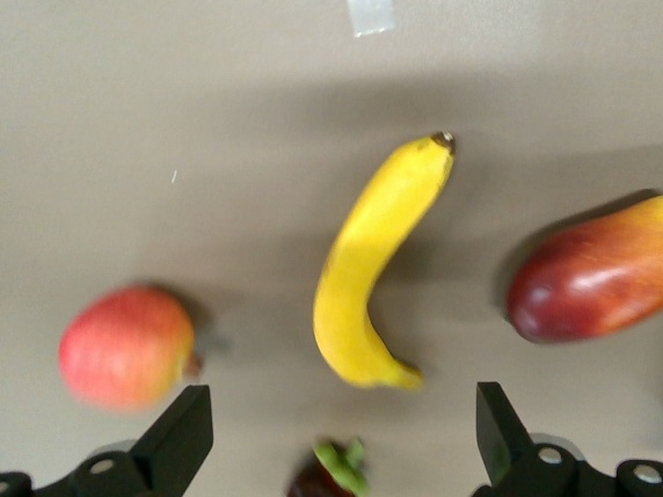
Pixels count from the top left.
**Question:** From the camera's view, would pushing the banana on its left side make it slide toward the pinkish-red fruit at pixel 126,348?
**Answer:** no

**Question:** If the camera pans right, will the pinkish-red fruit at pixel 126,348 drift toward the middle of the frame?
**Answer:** no

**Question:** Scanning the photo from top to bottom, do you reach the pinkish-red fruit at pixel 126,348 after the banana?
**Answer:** yes

